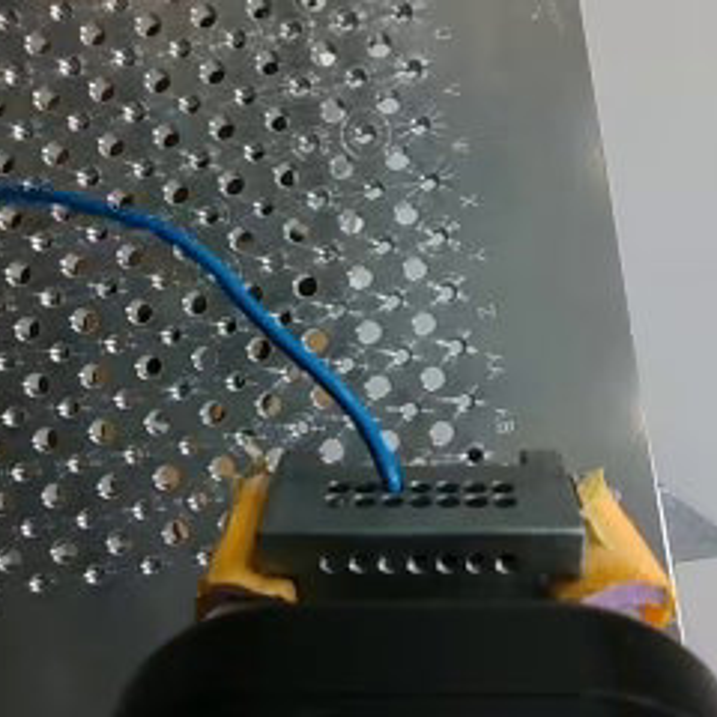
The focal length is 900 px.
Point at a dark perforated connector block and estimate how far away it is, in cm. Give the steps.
Pixel: (476, 536)
Edge pixels: (261, 528), (580, 524)
Size in the image = sqrt((580 - 261)^2 + (528 - 524)^2) = 319 px
Physical size: about 3.9 cm
Distance from the camera = focal length * physical size / size in the image = 900 * 3.9 / 319 = 11.0 cm
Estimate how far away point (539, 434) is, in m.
0.32
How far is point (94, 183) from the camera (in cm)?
32.3
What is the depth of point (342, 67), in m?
0.32
